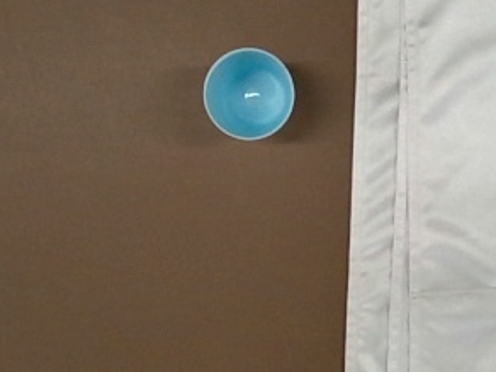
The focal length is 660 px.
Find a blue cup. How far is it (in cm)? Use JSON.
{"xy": [247, 85], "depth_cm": 62.3}
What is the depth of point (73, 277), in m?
0.65
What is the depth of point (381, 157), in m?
0.64
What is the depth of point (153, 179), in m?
0.64
